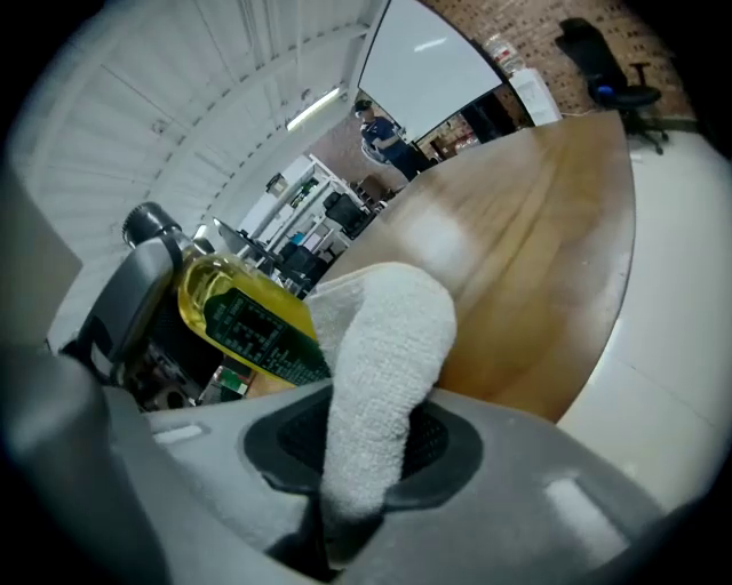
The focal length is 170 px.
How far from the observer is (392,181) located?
4.347 m

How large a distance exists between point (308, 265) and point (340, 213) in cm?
103.4

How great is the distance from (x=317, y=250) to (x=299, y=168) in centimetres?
430.2

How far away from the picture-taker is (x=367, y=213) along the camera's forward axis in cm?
270.3

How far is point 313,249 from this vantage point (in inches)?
108.45

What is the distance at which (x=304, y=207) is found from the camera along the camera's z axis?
9.311 feet

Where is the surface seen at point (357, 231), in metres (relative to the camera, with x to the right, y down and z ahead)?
(-0.170, -0.954, 2.569)

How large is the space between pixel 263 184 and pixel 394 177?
129.30 inches

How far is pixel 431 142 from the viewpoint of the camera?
7.157ft

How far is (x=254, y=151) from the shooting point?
7.415 ft

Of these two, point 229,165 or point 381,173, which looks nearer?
point 229,165

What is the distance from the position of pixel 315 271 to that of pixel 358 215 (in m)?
1.211

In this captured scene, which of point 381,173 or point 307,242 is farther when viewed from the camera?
point 381,173

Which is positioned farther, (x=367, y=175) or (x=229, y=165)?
(x=367, y=175)

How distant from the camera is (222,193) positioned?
2.319 m

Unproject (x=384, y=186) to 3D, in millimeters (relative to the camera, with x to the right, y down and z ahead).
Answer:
(512, -3316, 4862)

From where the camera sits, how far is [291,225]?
2.998 m

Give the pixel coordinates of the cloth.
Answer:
(383, 344)
